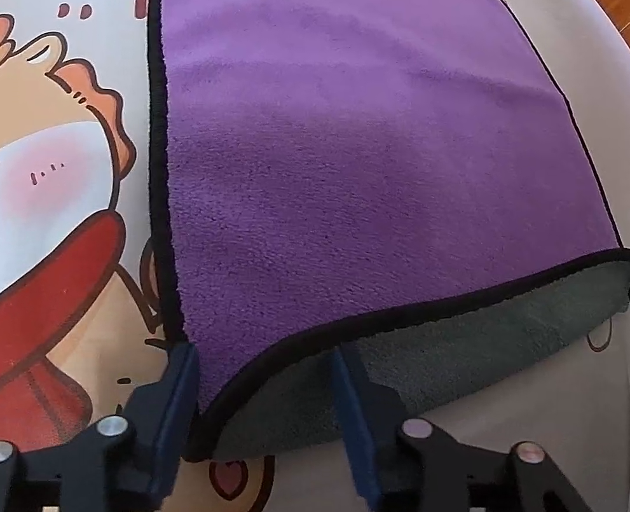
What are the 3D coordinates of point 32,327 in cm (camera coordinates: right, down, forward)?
(-10.2, 2.7, 11.4)

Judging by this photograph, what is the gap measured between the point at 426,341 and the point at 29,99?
7.94 inches

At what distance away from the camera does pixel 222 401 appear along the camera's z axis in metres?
0.106

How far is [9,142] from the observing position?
12.7cm

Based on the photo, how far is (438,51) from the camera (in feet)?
0.691

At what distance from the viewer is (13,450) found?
0.187ft

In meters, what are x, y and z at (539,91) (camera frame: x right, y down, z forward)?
(0.172, -0.119, 0.239)

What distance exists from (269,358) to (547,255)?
0.166 metres

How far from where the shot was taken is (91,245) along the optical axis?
0.129 m

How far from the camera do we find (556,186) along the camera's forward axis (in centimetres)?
21.1

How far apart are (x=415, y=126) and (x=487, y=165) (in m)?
0.047

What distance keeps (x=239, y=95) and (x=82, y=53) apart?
0.278 ft

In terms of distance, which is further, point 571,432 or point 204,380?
point 571,432

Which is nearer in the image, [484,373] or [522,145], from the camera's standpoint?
[484,373]

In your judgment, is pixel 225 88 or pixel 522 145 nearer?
pixel 225 88

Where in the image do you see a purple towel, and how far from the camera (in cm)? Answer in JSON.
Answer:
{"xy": [356, 92], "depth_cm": 17.9}

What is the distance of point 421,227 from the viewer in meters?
0.168

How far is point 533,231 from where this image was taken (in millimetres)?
192
